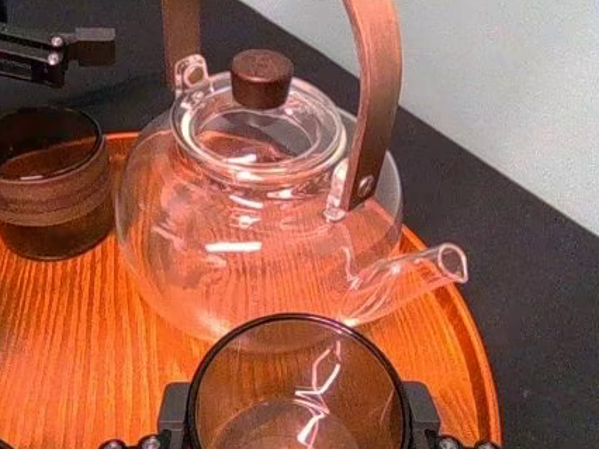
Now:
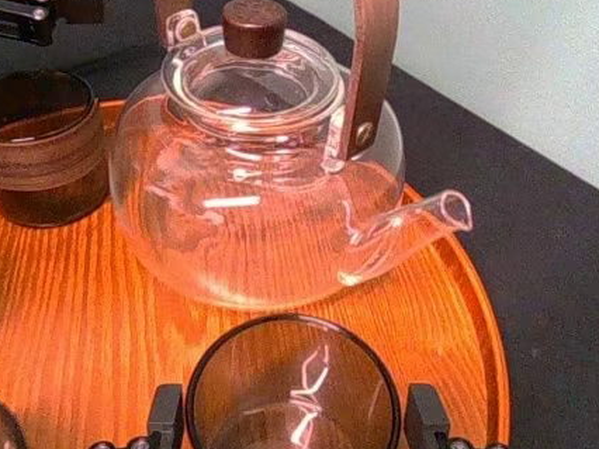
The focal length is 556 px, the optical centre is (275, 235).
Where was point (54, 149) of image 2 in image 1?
[62, 187]
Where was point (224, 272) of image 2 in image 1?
[225, 310]
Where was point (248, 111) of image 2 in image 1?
[253, 160]
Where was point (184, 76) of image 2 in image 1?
[192, 122]
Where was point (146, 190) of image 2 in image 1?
[151, 231]
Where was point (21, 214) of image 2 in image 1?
[27, 247]
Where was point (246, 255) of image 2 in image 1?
[247, 294]
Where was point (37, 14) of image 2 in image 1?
[51, 59]
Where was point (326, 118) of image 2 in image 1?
[329, 168]
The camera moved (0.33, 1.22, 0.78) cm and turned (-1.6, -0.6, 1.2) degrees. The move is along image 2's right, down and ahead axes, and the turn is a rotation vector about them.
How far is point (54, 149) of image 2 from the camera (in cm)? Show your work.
Match in image 1: (62, 187)
Lens distortion: small
Corrected for the turn = (62, 187) rotated by (1.6, 0.6, -1.2) degrees = (67, 176)
Disparity in y = 176 - 149 = 27 px
Pixels from centre = 176 - 235 = -59 px
Depth = (focal length × move down - pixels from centre × move ahead) / disparity = (556 × 1.22 - (-59) × 0.78) / 27 = (678.32 - (-46.02)) / 27 = 724.34 / 27 = 26.8 cm
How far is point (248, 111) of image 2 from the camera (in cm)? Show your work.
Match in image 1: (253, 160)
Lens distortion: small
Corrected for the turn = (253, 160) rotated by (1.6, 0.6, -1.2) degrees = (257, 145)
Disparity in y = 145 - 111 = 34 px
Pixels from centre = 145 - 235 = -90 px
Depth = (focal length × move down - pixels from centre × move ahead) / disparity = (556 × 1.22 - (-90) × 0.78) / 34 = (678.32 - (-70.2)) / 34 = 748.52 / 34 = 22.0 cm
